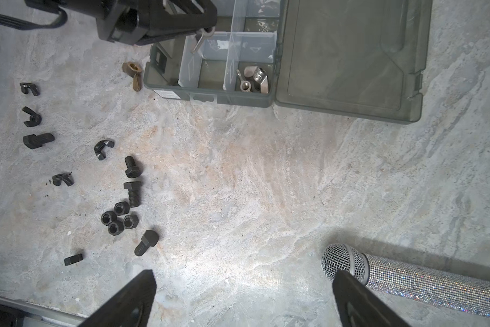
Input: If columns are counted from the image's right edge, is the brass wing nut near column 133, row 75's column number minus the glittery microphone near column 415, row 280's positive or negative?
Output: Positive.
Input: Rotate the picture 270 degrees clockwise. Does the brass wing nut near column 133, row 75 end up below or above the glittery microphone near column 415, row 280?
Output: Below.
